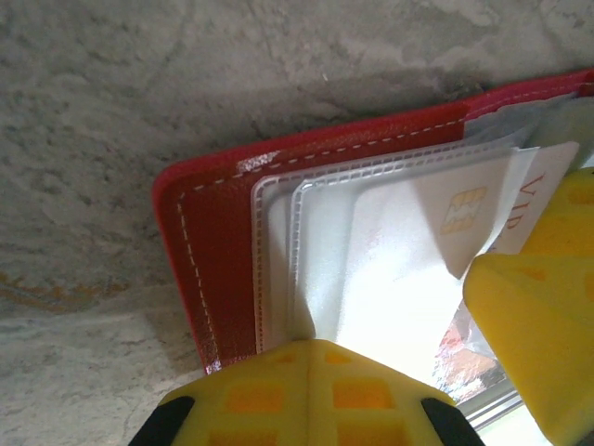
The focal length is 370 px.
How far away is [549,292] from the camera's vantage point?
0.238 feet

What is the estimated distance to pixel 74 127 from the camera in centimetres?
4.9

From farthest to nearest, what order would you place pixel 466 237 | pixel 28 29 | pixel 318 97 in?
pixel 466 237, pixel 318 97, pixel 28 29

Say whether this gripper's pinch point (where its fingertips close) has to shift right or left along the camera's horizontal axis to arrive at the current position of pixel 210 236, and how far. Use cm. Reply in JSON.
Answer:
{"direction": "left", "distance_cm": 1.8}

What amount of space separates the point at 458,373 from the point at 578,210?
0.097m

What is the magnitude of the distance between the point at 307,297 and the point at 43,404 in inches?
2.33

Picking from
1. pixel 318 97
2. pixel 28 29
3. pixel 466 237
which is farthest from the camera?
pixel 466 237

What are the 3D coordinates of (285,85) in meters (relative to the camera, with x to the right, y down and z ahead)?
(-0.003, -0.022, 0.059)

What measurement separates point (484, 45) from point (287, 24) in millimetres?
43

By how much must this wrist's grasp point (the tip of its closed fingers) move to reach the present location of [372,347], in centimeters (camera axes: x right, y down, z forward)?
(1.9, 0.0, 1.1)

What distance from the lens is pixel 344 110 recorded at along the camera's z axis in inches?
2.60

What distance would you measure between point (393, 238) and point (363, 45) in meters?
0.039

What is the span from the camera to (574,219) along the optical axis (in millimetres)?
89

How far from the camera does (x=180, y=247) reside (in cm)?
6.5

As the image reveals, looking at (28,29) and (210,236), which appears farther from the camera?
(210,236)

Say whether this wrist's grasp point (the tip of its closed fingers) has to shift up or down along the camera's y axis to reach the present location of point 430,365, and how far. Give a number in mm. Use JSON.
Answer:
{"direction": "down", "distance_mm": 18}

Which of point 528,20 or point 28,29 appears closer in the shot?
point 28,29

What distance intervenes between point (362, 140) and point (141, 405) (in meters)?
0.082

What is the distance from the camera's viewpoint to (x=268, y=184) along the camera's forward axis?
6.3 cm

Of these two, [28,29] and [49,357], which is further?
[49,357]

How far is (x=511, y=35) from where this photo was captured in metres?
0.073

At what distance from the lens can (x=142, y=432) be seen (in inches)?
2.15

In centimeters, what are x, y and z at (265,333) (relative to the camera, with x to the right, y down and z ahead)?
(-0.8, 2.5, 8.4)

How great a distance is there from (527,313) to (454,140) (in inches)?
1.54

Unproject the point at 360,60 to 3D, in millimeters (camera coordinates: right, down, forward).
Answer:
(10, -28, 62)

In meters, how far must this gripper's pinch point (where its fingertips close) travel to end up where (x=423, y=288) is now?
0.035

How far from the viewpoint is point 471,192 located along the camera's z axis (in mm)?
78
